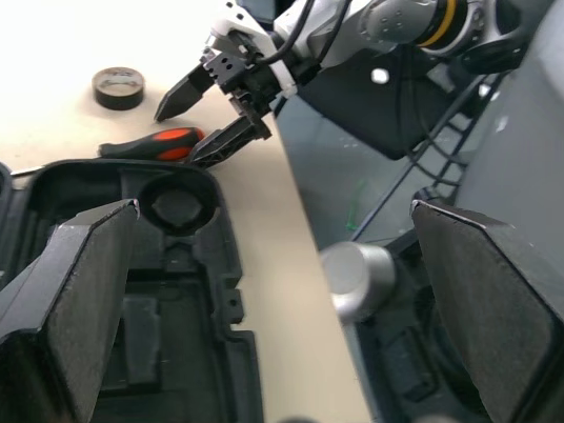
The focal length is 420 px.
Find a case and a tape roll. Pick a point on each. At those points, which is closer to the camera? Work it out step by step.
Case: pixel (181, 369), depth: about 24.1 cm
Tape roll: pixel (118, 85), depth: about 40.6 cm
Depths: 24.1 < 40.6
Answer: case
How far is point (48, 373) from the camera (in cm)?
6.2
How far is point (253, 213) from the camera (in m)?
0.345
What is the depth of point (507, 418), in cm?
6.7
